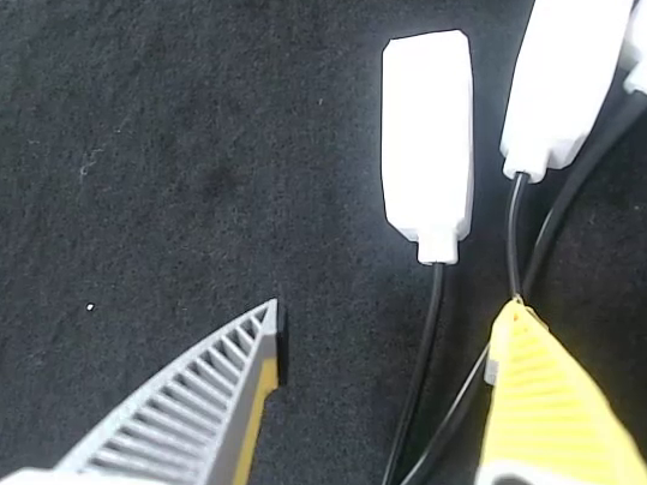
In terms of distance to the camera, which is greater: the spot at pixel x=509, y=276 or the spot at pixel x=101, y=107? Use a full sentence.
Between the spot at pixel x=509, y=276 and the spot at pixel x=101, y=107, the object deeper in the scene is the spot at pixel x=101, y=107.

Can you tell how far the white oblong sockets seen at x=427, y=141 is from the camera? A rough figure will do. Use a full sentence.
Relative to the camera, the white oblong sockets seen at x=427, y=141 sit at a depth of 14 cm.

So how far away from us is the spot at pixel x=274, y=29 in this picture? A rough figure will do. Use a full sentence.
The spot at pixel x=274, y=29 has a depth from the camera of 19 cm.

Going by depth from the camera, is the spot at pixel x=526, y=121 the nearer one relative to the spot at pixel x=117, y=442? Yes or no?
No

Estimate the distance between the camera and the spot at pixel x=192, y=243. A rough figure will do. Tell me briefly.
The depth of the spot at pixel x=192, y=243 is 18 cm.

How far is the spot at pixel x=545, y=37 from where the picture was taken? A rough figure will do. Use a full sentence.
From the lens, the spot at pixel x=545, y=37 is about 14 cm away.

